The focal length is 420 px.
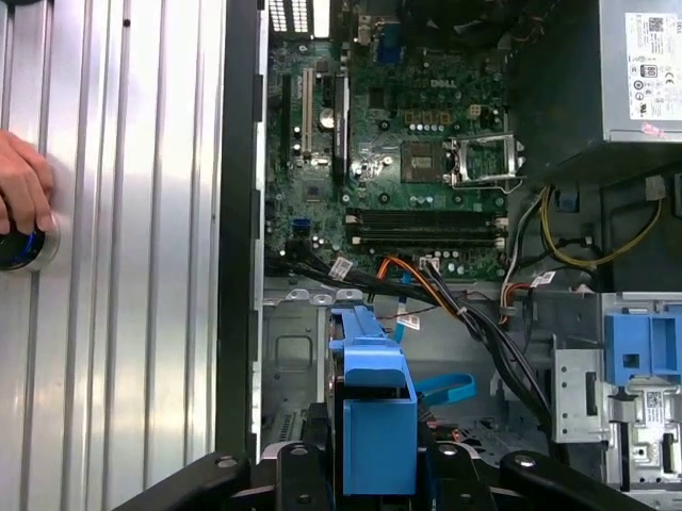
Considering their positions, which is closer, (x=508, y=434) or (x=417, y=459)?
(x=417, y=459)

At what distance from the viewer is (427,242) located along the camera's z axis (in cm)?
41.0

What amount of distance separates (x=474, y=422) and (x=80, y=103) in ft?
1.726

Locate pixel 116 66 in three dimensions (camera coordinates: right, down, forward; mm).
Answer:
(-236, -206, 445)

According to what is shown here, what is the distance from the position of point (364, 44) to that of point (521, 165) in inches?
7.60

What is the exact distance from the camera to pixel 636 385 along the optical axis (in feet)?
0.909

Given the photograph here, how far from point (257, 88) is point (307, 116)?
0.499 feet

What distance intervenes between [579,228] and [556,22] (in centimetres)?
20.1

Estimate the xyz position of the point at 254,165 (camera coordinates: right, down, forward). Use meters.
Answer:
(-0.053, -0.060, 0.268)

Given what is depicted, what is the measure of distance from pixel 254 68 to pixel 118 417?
0.361 m

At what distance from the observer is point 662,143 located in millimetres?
292

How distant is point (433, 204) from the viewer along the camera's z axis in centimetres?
42.7

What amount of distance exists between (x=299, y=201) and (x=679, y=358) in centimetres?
32.3

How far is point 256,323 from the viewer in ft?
0.864

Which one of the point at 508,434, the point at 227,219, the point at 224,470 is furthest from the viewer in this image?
the point at 508,434

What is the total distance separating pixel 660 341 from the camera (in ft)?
0.897

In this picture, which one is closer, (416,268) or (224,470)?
(224,470)

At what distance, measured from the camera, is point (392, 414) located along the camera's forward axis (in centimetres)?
11.7

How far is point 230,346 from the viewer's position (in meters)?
0.257

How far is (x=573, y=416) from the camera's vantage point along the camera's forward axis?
0.274 m

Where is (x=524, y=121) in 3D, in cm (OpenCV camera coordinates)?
(18.0, -13.4, 40.5)

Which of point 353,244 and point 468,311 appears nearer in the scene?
point 468,311

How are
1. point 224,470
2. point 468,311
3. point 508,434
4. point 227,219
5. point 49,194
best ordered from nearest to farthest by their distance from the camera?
point 224,470
point 227,219
point 468,311
point 508,434
point 49,194
